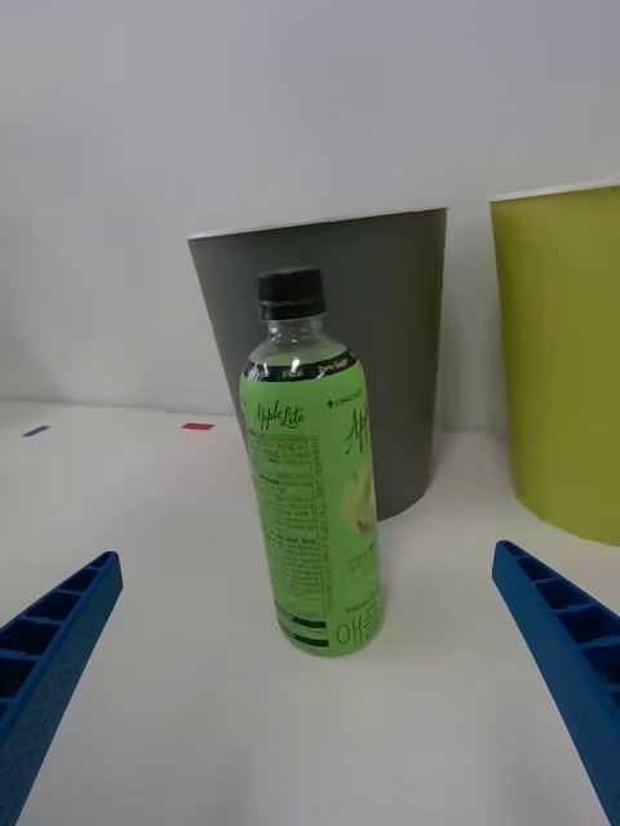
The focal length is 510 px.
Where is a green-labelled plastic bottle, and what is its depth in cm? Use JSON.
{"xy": [306, 408], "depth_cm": 22.4}
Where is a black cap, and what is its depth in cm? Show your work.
Location: (293, 291)
Edges: (258, 296), (321, 290)
Span in the image = sqrt((321 - 258)**2 + (296 - 290)**2) = 63 px
Real span ~ 2.9 cm
Distance from the camera = focal length * real span / span in the image = 510 * 2.9 / 63 = 23.5 cm
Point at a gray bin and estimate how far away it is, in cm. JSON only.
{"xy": [381, 288], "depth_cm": 33.0}
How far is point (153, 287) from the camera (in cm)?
61.8
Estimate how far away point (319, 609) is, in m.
0.27
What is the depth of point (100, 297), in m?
0.66
